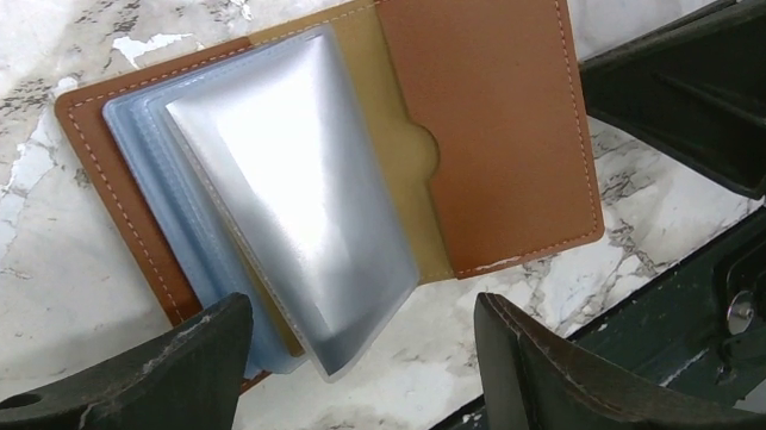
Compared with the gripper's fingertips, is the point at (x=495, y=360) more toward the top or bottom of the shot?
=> bottom
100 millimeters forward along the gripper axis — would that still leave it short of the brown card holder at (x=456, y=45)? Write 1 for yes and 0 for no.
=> 0
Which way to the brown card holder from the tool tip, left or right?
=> right
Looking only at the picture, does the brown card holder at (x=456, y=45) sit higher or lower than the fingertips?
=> higher
